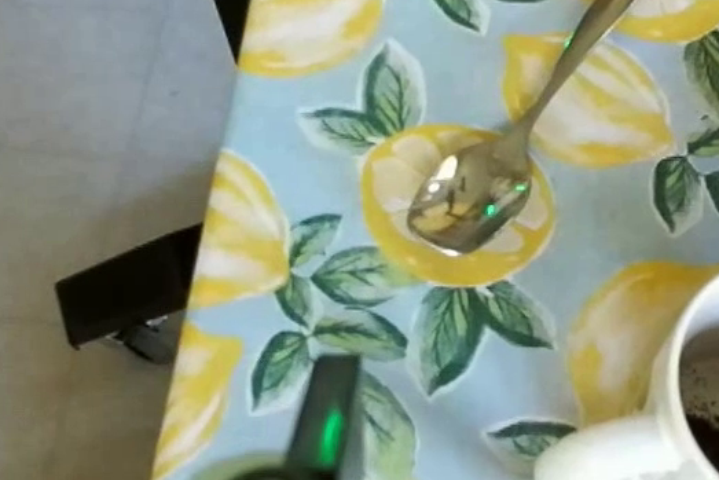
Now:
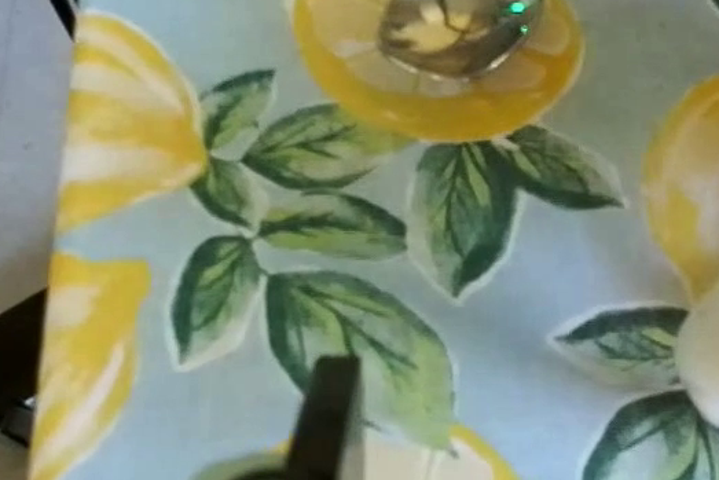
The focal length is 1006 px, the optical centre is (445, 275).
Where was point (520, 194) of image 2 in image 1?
[486, 330]
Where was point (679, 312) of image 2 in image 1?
[569, 430]
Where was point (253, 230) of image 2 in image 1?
[309, 330]
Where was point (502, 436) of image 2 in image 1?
out of view
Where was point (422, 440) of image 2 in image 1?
out of view
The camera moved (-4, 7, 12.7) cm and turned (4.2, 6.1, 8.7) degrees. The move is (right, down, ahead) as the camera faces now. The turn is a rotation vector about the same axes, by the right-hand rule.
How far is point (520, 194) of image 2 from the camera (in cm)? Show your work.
Same point in image 1: (486, 330)
Lens distortion: small
Without the rotation = (486, 330) rotated by (-4.2, -6.1, -8.7) degrees = (393, 406)
Shift in y = 406 − 194 = 212 px
Pixels from centre = 406 − 275 = 131 px
Depth = (focal length × move down − pixels from centre × move ahead) ÷ shift = (1006 × 7 − 131 × 12.7) ÷ 212 = (7042 − 1663.7) ÷ 212 = 5378.3 ÷ 212 = 25.4 cm
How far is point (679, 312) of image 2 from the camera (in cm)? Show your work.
Same point in image 1: (569, 430)
Lens distortion: small
Without the rotation = (569, 430) rotated by (-4.2, -6.1, -8.7) degrees = (490, 492)
Shift in x = 490 − 679 = -189 px
Pixels from centre = 490 − 445 = 45 px
Depth = (focal length × move right − pixels from centre × move ahead) ÷ shift = (1006 × (-4) − 45 × 12.7) ÷ (-189) = (-4024 − 571.5) ÷ (-189) = -4595.5 ÷ (-189) = 24.3 cm
